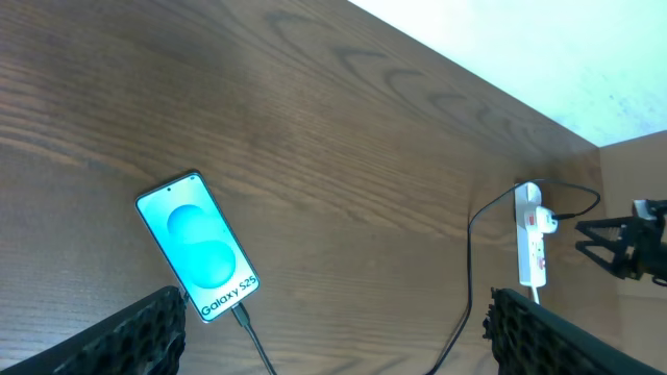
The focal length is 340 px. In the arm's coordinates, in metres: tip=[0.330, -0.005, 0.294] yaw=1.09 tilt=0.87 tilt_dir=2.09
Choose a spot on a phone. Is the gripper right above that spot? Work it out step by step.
Phone: at (177, 207)
Going straight down, the gripper lands at: (174, 280)
Offset right in the picture ≈ -0.008 m
Offset up in the picture ≈ 0.073 m
Picture right, in the arm's axes = (cos(yaw), sin(yaw)) = (cos(1.09), sin(1.09)) = (0.462, 0.887)
Picture up, in the arm's axes = (-sin(yaw), cos(yaw)) = (-0.887, 0.462)
Move = offset right × picture right + offset up × picture up = -0.008 × (0.462, 0.887) + 0.073 × (-0.887, 0.462) = (-0.068, 0.027) m
Target = tip + move = (0.330, -0.005) + (-0.068, 0.027) = (0.262, 0.022) m
Distance to move = √((-0.068)² + 0.027²) = 0.073 m
Lined up (within 0.02 m)? 0.073 ≥ 0.02, so no
